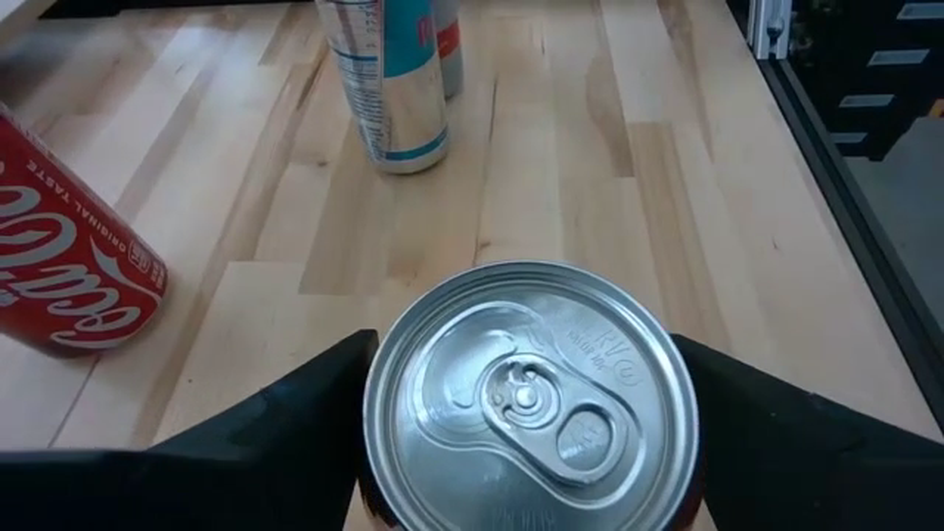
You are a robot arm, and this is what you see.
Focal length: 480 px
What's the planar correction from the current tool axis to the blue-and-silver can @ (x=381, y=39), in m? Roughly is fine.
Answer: 0.05 meters to the left / 0.08 meters up
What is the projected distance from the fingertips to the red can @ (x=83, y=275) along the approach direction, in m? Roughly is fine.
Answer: 0.08 meters
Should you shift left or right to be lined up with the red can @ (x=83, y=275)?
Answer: Left
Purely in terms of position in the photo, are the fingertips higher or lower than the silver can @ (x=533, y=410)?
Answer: Higher
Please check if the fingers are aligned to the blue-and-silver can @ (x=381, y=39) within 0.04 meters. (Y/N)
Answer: N
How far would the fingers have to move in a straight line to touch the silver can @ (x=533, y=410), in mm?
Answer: 35 millimeters
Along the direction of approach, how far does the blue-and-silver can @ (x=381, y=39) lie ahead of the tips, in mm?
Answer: 139 millimeters
